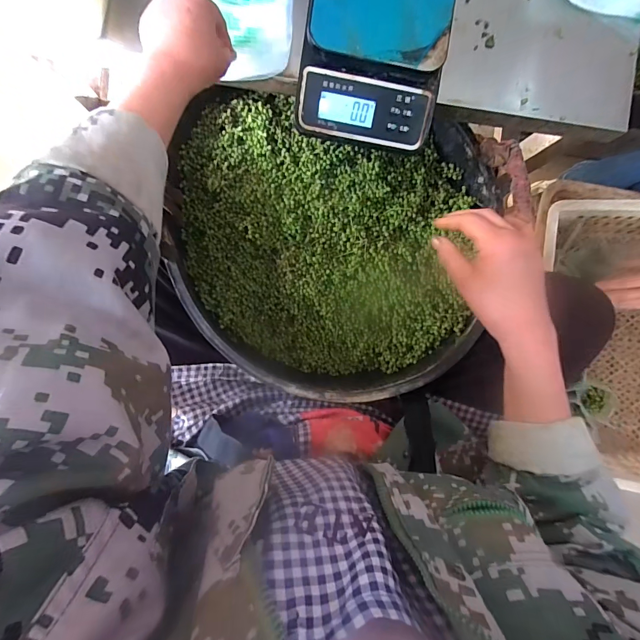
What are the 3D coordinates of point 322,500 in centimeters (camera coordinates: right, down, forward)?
(0.1, 11.3, 22.7)

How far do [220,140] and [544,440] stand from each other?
0.512 meters

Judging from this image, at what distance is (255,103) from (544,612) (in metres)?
0.592

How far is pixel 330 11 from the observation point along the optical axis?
37.7 cm

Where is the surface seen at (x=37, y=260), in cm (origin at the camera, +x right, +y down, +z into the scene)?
(-14.5, -3.1, 18.7)

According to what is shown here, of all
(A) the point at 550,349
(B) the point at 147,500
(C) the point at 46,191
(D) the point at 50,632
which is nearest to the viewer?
(D) the point at 50,632

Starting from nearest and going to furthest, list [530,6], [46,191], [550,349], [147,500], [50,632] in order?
1. [50,632]
2. [147,500]
3. [46,191]
4. [550,349]
5. [530,6]

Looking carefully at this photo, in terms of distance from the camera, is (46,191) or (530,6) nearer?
(46,191)

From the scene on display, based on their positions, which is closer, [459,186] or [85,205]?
[85,205]

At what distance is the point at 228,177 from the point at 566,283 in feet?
1.519

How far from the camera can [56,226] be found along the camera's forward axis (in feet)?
0.637

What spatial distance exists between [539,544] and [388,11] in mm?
488

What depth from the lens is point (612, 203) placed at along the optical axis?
0.576 m

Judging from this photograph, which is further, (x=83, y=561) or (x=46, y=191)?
(x=46, y=191)

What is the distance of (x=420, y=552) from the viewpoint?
20.0 centimetres

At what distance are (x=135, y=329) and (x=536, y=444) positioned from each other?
0.334 m

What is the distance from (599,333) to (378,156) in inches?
14.39

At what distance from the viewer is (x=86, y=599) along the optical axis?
0.137m

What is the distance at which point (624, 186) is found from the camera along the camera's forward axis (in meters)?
0.652

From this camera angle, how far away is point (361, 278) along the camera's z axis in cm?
51.2

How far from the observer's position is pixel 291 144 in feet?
1.648

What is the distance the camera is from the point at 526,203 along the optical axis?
457mm

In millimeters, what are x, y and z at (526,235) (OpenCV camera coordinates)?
(196, -81, 345)
